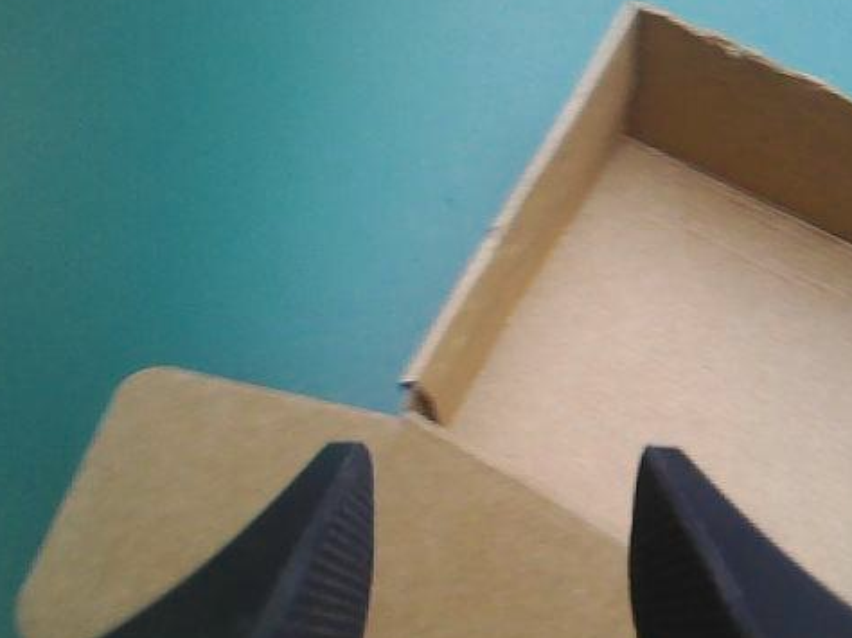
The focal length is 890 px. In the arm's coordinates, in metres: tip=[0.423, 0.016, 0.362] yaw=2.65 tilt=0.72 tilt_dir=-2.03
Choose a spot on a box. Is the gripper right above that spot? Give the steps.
Box: pixel (730, 270)
Going straight down, the gripper lands at: (507, 578)
Error right in the picture ≈ 0.106 m
Error up in the picture ≈ 0.142 m
Picture right, in the arm's axes = (cos(yaw), sin(yaw)) = (cos(2.65), sin(2.65)) = (-0.882, 0.472)
Picture up, in the arm's axes = (-sin(yaw), cos(yaw)) = (-0.472, -0.882)
Move = error right × picture right + error up × picture up = 0.106 × (-0.882, 0.472) + 0.142 × (-0.472, -0.882) = (-0.161, -0.075) m
Target = tip + move = (0.423, 0.016) + (-0.161, -0.075) = (0.262, -0.059) m
Length of the move = √((-0.161)² + (-0.075)²) = 0.178 m
Lined up (within 0.02 m)? 0.178 ≥ 0.02, so no
